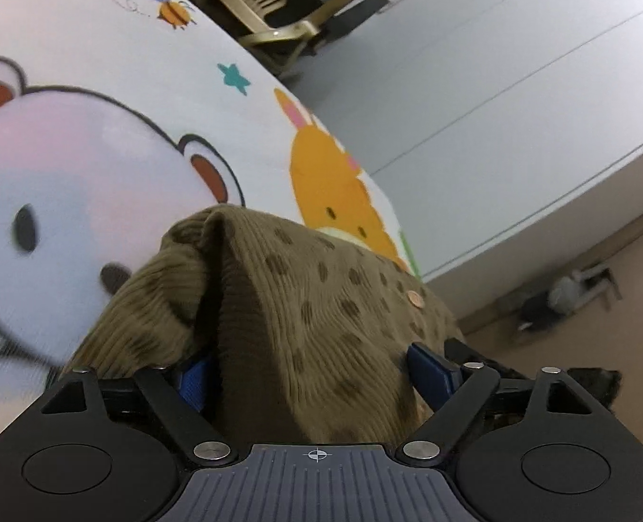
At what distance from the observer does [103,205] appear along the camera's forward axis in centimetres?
14.9

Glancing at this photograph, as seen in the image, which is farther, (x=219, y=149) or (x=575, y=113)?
(x=575, y=113)

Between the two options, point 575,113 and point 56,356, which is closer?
point 56,356

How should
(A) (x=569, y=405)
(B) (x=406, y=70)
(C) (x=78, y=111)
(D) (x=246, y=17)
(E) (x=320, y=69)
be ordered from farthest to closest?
(E) (x=320, y=69) → (B) (x=406, y=70) → (D) (x=246, y=17) → (C) (x=78, y=111) → (A) (x=569, y=405)

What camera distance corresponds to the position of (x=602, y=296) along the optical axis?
1026 mm

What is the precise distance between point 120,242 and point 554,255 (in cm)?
122.5

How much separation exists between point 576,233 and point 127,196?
115.7cm

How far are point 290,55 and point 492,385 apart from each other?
1.230m

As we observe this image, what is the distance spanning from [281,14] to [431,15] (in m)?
0.585

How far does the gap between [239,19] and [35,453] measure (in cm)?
121.2

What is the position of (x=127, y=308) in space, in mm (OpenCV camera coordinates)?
(-59, 14, 97)

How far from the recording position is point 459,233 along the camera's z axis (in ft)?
2.832

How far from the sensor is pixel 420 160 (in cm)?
98.5

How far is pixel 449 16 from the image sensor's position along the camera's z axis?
3.429 ft

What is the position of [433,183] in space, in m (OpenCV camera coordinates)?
(0.311, -0.215, 0.943)

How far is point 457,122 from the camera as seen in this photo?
0.936 m

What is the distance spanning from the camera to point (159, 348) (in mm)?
98

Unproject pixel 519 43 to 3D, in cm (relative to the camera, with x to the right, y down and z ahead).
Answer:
(62.2, -68.2, 84.6)

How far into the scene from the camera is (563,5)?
0.752 meters

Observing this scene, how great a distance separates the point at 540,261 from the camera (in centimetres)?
102.3

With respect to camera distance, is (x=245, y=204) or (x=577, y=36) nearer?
(x=245, y=204)

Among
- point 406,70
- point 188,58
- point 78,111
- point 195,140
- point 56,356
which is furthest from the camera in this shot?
point 406,70

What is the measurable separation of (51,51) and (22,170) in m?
0.103
